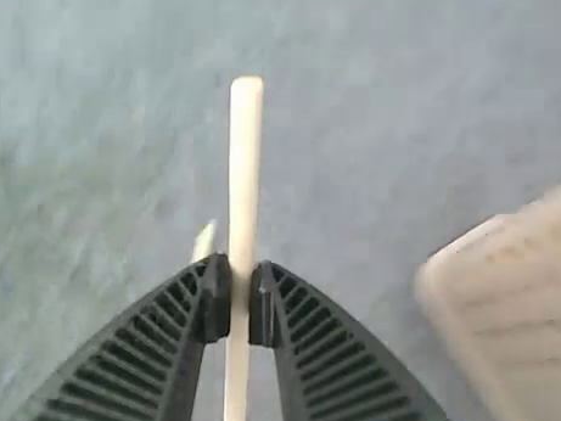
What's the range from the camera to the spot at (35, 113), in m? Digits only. 0.304
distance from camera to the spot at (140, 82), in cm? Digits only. 31.7
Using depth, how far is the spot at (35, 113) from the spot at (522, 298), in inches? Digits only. 10.3
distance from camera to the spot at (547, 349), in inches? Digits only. 9.0
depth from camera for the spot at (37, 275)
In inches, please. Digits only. 11.1
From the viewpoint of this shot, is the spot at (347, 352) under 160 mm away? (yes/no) Yes
